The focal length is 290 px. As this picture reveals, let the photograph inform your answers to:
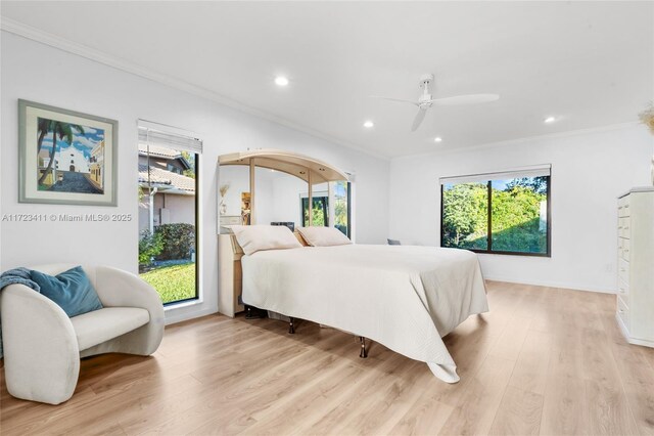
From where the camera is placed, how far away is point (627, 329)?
2600 mm

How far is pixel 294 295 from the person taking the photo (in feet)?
8.64

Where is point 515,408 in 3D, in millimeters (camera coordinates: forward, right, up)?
(1621, 1049, -1060)

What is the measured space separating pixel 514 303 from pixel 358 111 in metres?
3.22

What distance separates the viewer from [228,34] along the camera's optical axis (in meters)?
2.30

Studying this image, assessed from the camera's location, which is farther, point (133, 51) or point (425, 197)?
point (425, 197)

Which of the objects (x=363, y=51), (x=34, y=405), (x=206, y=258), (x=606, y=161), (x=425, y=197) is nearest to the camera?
(x=34, y=405)

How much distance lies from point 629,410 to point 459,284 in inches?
45.5

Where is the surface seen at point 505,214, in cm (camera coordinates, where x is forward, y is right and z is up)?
(526, 322, 6)

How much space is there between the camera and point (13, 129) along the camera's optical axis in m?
2.16

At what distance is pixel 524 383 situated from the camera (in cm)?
189

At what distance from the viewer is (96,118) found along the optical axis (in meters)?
2.53

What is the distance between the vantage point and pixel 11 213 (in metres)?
2.14

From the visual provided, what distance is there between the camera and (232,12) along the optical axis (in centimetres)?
206

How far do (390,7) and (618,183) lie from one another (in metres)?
4.57

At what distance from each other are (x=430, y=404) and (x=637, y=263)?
7.88 feet

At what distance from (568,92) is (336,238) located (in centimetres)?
314

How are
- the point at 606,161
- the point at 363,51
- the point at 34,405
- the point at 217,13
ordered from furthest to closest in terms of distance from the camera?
the point at 606,161
the point at 363,51
the point at 217,13
the point at 34,405

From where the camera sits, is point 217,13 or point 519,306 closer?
point 217,13

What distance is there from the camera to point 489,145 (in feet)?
17.4

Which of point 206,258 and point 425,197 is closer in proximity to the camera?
point 206,258

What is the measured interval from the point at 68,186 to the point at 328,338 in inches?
100.0

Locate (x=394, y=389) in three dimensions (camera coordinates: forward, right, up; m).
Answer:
(1.82, 0.42, -1.07)
